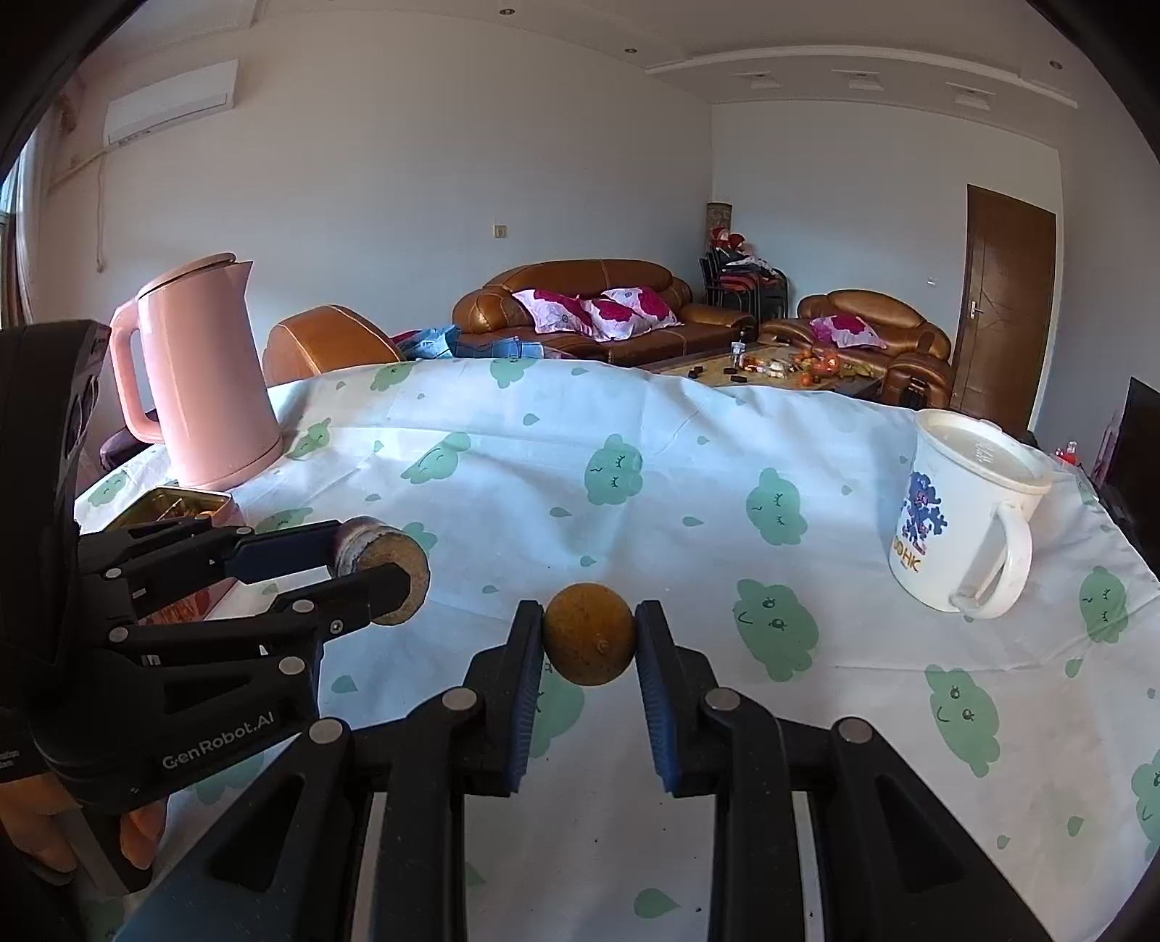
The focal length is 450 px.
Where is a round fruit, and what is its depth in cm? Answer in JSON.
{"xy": [589, 635], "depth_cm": 10.7}
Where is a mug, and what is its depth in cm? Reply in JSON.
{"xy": [965, 508], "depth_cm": 16.6}
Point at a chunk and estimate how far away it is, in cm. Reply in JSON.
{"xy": [416, 569], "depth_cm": 16.0}
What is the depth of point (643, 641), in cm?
10.3
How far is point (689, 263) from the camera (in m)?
3.797
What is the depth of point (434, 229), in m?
2.227
